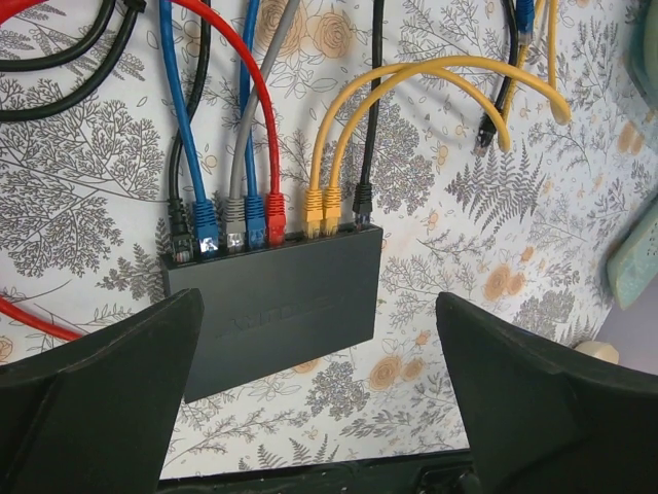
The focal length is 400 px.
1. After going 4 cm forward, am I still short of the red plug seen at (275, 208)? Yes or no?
Yes.
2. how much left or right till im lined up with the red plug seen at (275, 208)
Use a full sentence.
In the left-right direction, the red plug seen at (275, 208) is displaced from the claw by 2.9 cm to the left.
